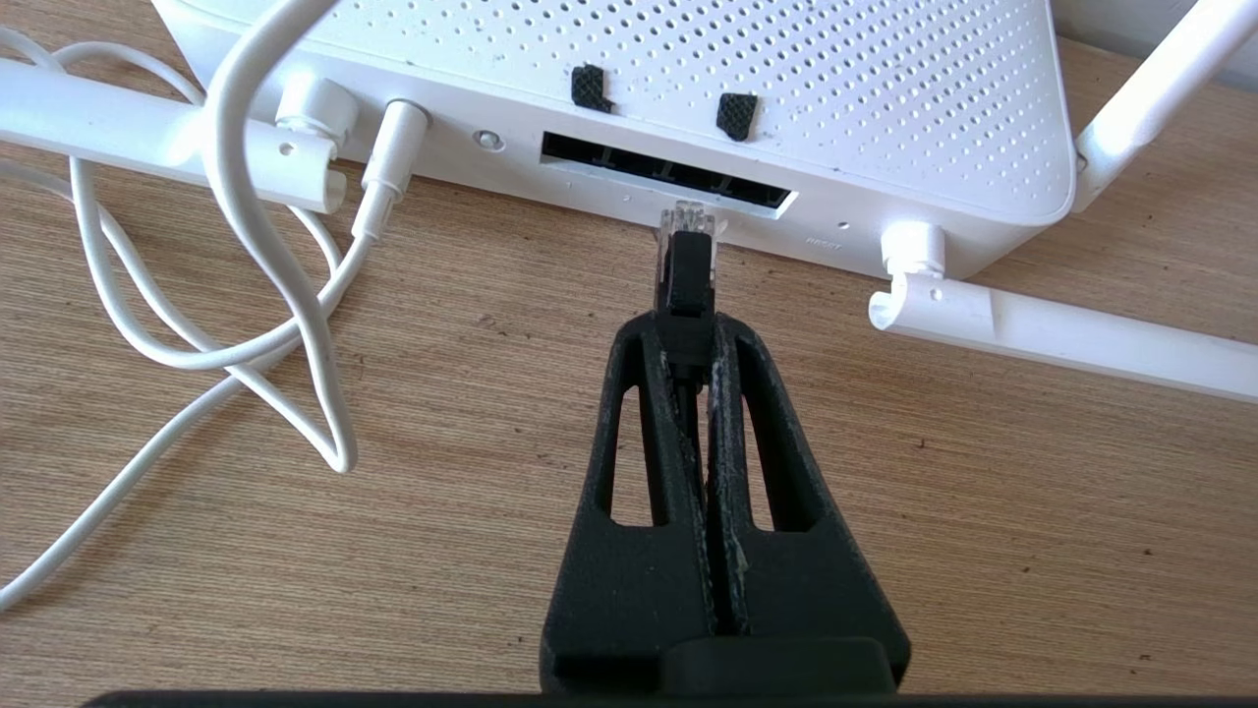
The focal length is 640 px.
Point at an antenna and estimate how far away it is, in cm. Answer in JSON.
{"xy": [1160, 94], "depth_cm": 14.6}
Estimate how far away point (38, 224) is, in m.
0.13
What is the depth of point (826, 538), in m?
0.08
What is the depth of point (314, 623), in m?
0.12
